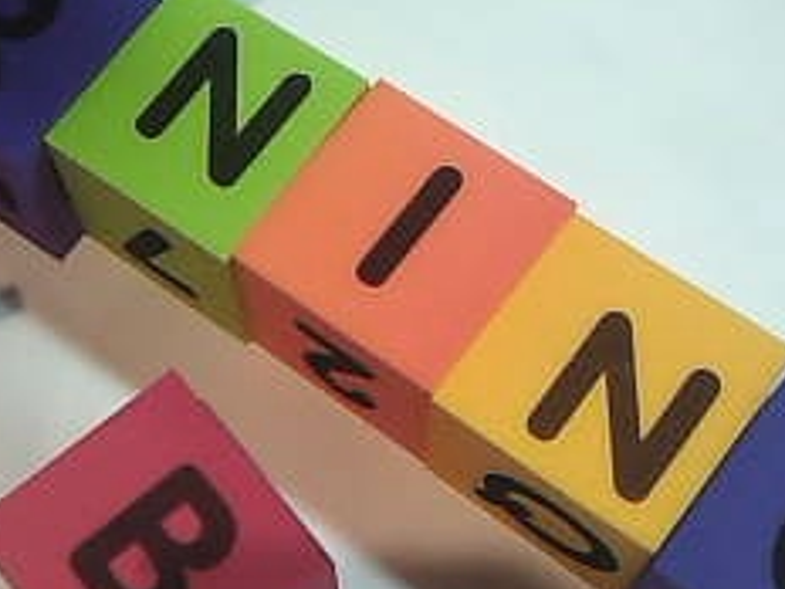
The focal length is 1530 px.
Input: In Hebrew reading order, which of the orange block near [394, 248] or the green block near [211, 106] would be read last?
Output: the green block
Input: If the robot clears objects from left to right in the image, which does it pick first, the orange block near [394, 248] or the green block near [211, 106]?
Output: the green block
